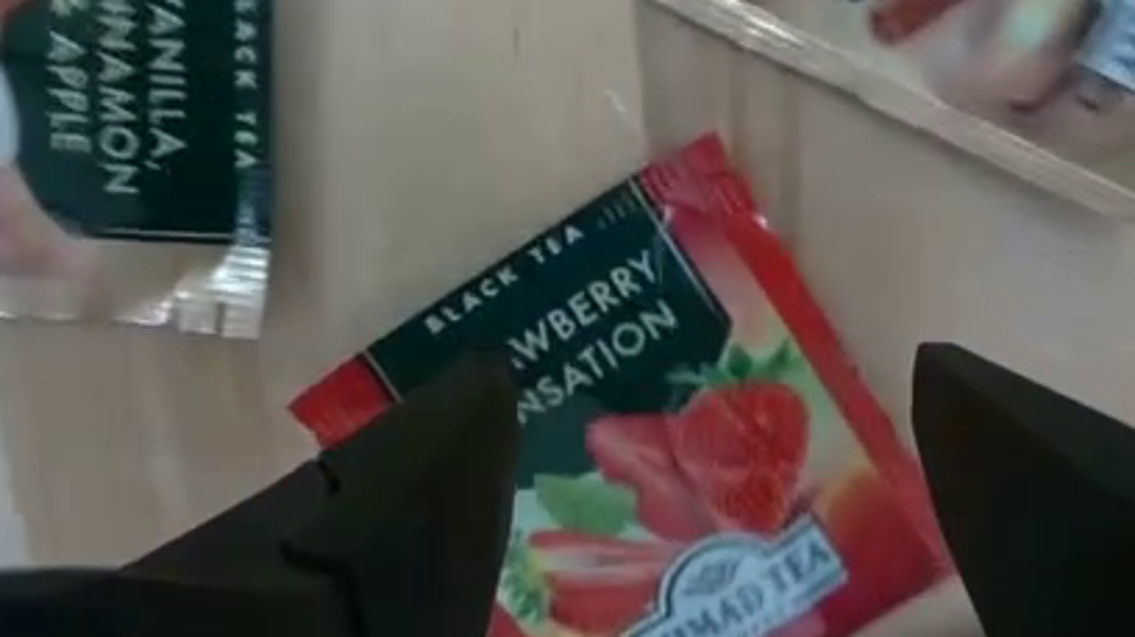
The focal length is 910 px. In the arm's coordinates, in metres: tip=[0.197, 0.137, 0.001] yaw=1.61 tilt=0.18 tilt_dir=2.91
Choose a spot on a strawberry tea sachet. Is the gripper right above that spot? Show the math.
Strawberry tea sachet: pixel (671, 452)
Spot straight below the gripper: (705, 340)
Error right in the image ≈ -0.005 m
Error up in the image ≈ -0.016 m
Image right, in the arm's axes = (cos(yaw), sin(yaw)) = (cos(1.61), sin(1.61)) = (-0.039, 0.999)
Image up, in the arm's axes = (-sin(yaw), cos(yaw)) = (-0.999, -0.039)
Move = error right * image right + error up * image up = -0.005 * (-0.039, 0.999) + (-0.016) * (-0.999, -0.039) = (0.016, -0.004) m
New position = tip + move = (0.197, 0.137) + (0.016, -0.004) = (0.213, 0.133) m
Distance to move = sqrt(0.016^2 + (-0.004)^2) = 0.016 m
Lined up (within 0.02 m)? 0.016 < 0.02, so yes
